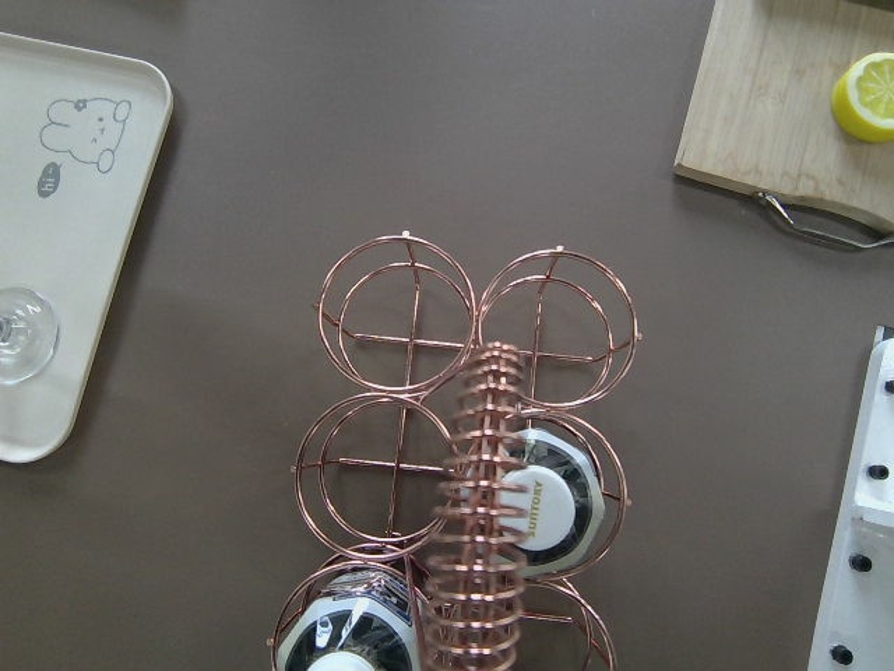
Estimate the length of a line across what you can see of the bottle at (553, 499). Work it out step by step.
Physical span ≈ 6.5 cm
Edge pixels: (549, 572), (557, 438)
Span in pixels = √((557 − 549)² + (572 − 438)²) = 134 px
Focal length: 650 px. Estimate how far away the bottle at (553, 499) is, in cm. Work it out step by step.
Depth = focal length × physical span / span in pixels = 650 × 6.5 / 134 = 31.5 cm
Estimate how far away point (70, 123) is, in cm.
49.3
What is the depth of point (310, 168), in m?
0.487
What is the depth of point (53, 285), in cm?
47.4
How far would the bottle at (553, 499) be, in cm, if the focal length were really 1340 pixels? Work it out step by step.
Depth = focal length × physical span / span in pixels = 1340 × 6.5 / 134 = 65.0 cm
